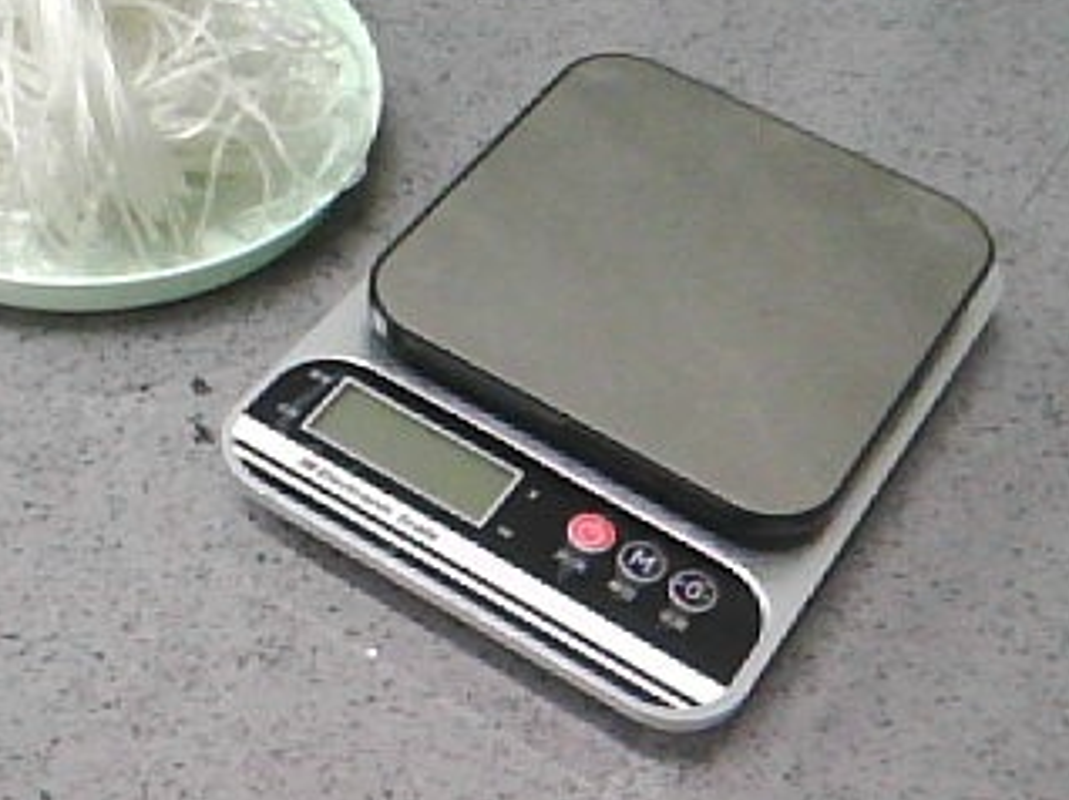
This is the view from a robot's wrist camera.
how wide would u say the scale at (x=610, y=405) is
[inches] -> 5.5 in.
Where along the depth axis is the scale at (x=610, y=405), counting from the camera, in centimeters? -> 41.6 cm.
